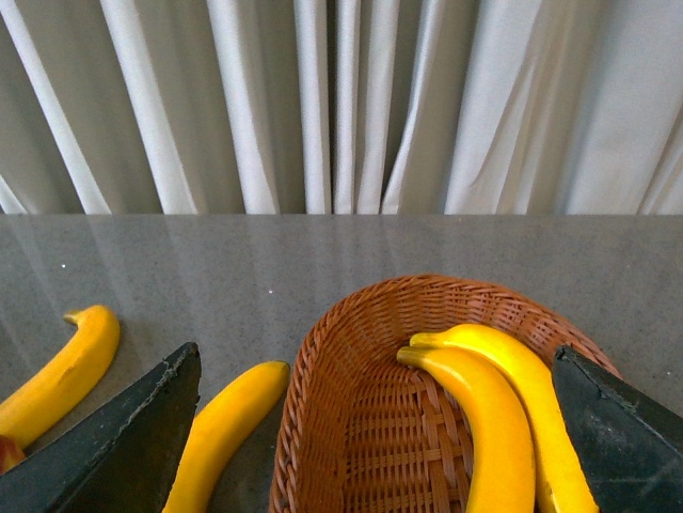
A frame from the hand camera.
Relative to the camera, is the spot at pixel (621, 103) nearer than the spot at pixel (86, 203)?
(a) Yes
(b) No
a
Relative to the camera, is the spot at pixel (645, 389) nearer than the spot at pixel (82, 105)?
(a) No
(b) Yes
b
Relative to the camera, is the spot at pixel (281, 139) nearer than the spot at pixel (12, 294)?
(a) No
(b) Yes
a
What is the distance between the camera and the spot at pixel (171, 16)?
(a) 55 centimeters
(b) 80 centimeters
a
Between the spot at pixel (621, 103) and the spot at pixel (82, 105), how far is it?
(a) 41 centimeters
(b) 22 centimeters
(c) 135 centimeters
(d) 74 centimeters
d
